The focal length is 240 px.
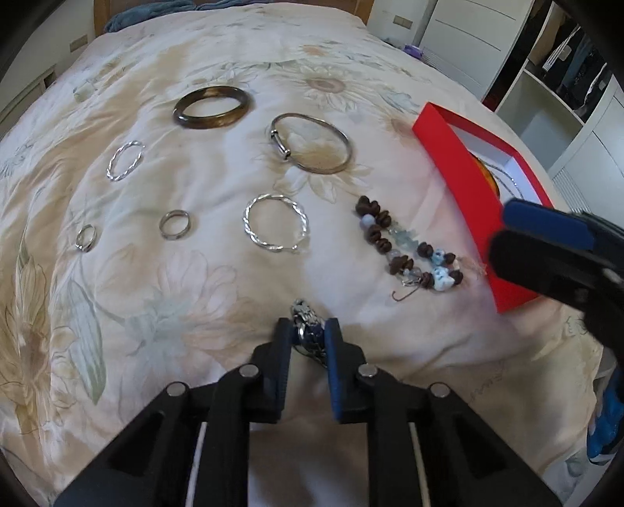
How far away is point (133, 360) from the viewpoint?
0.09 m

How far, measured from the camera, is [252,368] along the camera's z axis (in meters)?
0.08

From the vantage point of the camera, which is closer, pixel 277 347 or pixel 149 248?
pixel 277 347

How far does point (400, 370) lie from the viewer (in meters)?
0.11

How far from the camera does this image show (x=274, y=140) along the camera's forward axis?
164 millimetres

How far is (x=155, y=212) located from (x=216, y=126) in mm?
99

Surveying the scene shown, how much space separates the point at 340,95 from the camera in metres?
0.22

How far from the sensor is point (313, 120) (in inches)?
7.29

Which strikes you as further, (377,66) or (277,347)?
(377,66)

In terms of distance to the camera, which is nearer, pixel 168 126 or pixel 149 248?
pixel 149 248

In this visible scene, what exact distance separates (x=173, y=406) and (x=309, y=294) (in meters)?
0.08

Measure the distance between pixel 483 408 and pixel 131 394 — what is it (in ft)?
0.64

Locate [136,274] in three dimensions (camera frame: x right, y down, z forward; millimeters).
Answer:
(-94, 7, 106)

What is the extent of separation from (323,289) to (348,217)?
0.167 feet

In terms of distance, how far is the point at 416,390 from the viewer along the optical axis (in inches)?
2.69

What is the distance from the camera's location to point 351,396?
0.233 feet

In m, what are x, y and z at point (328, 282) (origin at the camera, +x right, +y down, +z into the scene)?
(0.010, 0.010, 0.126)
